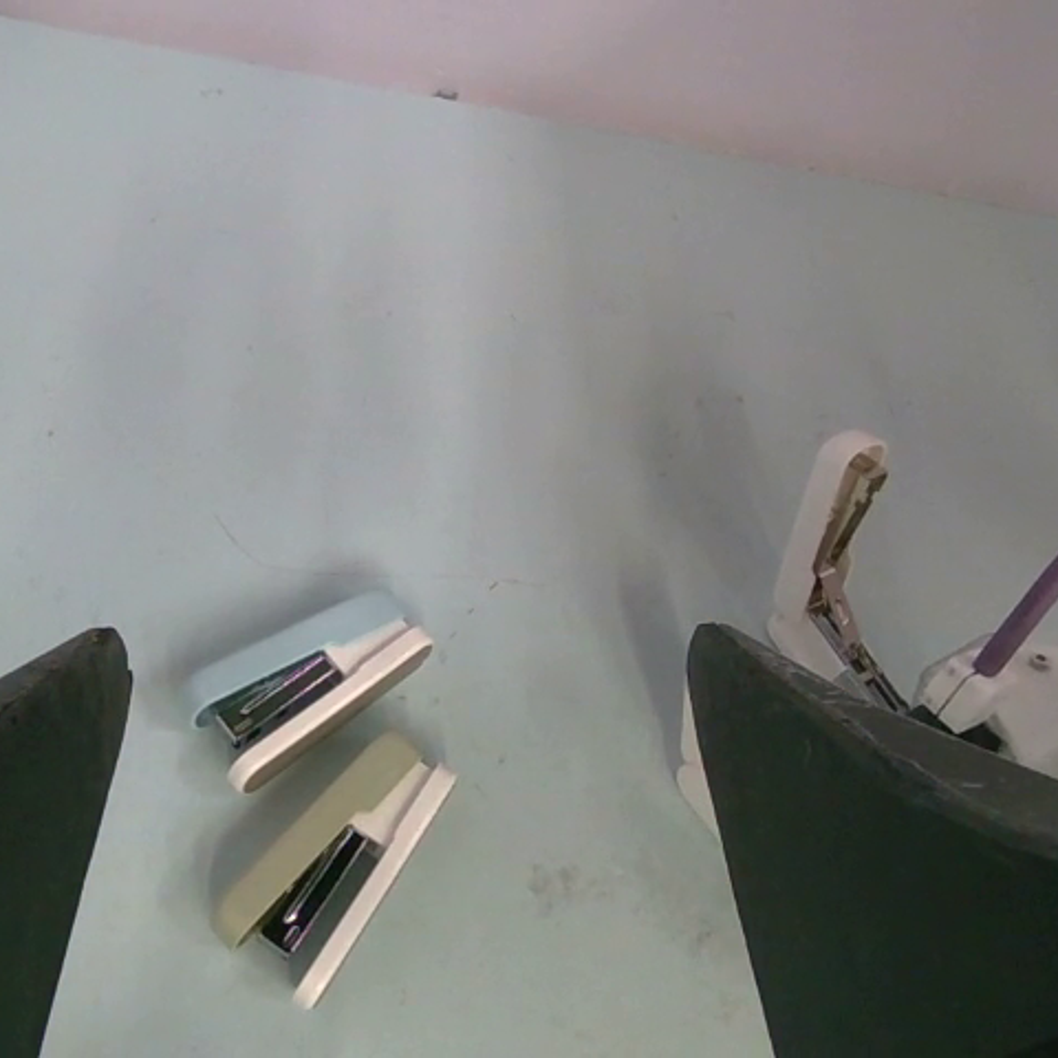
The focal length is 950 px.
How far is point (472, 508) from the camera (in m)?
0.489
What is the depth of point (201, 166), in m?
0.590
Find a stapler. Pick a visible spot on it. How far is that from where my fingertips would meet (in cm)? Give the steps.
Where the fingertips would meet: pixel (407, 644), depth ≈ 14.9 cm
Stapler: pixel (342, 849), depth ≈ 36.4 cm
Forward = object depth − fingertip depth = 36.4 − 14.9 = 21.5 cm
Right of the fingertips ≈ -2.9 cm
Down from the fingertips ≈ 10.5 cm
Straight-line distance = √(forward² + right² + down²) = √(21.5² + (-2.9)² + 10.5²) = 24.1 cm
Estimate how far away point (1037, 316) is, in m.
0.671
